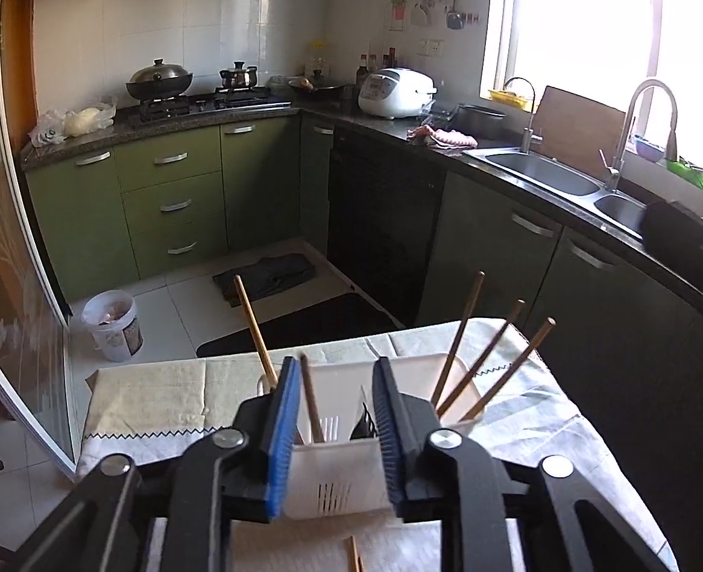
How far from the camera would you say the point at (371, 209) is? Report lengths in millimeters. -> The camera is 1413 mm from the point at (371, 209).
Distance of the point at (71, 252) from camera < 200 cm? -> Yep
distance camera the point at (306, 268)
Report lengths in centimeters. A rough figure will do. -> The depth is 186 cm.
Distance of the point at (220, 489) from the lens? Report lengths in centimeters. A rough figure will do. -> I'd say 6 cm.
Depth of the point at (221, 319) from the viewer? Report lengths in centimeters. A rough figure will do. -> Around 154 cm.
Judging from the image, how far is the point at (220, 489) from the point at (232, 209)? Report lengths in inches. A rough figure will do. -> That's roughly 69 in.
